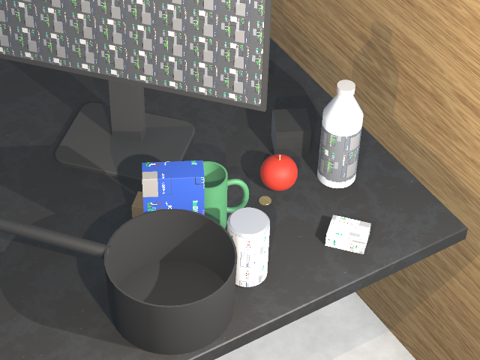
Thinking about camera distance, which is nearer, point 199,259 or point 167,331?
point 167,331

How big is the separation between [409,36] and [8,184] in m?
0.805

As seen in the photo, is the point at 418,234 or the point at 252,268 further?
the point at 418,234

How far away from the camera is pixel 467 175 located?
88.47 inches

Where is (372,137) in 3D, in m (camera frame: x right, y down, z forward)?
(0.241, -0.077, 2.144)

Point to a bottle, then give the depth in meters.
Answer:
[340, 138], 1.966 meters

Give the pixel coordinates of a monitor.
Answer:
(138, 58)

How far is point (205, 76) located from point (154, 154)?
0.207 metres

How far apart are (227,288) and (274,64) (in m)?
0.678

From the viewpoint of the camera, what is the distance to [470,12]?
6.755 ft

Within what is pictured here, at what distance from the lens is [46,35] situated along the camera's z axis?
1985 millimetres

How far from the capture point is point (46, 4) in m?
1.938

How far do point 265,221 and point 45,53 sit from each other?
50.7 cm

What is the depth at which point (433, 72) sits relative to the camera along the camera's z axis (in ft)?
7.293

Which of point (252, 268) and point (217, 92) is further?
point (217, 92)

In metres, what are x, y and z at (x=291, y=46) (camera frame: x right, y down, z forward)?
(0.117, -0.302, 2.670)

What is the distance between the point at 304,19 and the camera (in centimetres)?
257.4

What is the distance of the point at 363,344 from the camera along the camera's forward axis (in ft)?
8.923

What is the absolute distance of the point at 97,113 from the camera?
2.160 metres
